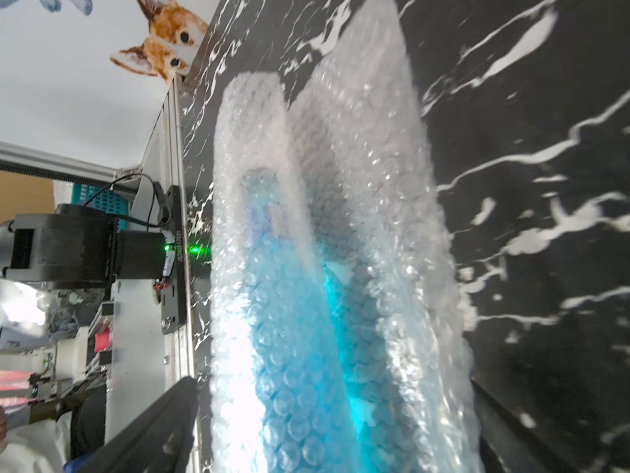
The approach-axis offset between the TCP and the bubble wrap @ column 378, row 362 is 1.2 in.
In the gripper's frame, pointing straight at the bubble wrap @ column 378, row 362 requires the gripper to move down.
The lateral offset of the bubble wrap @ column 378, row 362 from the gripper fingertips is 1.0 in to the right.
